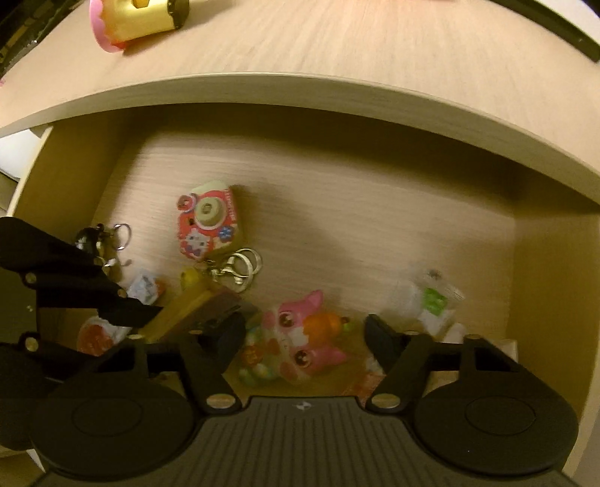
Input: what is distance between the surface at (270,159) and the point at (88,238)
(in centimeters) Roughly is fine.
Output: 18 cm
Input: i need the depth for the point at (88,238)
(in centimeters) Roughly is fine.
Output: 19 cm
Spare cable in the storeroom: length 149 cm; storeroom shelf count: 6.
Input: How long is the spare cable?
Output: The spare cable is 149 cm long.
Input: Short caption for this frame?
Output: Gripper over a drawer of small trinkets
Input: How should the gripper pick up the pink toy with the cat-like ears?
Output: Close slowly around its body with light force, so it isn't crushed and its neighbours aren't dragged along.
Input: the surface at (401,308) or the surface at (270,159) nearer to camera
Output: the surface at (401,308)
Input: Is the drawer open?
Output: Yes, it's open
